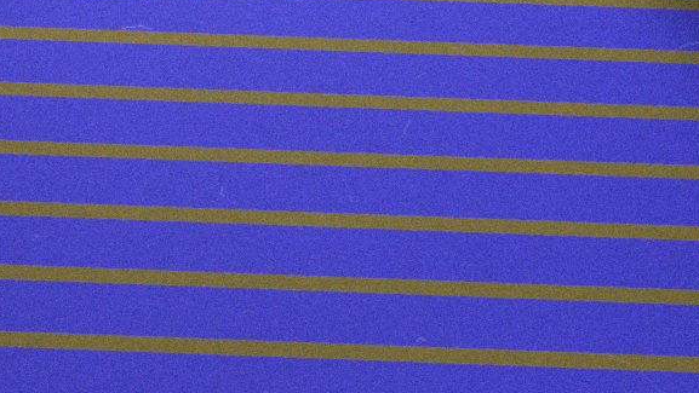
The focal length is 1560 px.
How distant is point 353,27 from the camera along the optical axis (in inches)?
28.71

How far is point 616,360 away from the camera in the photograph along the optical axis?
2.134 feet

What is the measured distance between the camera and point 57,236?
26.41 inches

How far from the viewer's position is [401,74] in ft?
2.352

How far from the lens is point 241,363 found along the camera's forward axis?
64.5 cm

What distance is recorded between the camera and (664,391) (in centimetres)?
64.4

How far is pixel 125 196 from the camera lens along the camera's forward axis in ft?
2.236

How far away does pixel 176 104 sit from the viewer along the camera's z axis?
705 millimetres

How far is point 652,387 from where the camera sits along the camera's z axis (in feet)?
2.116
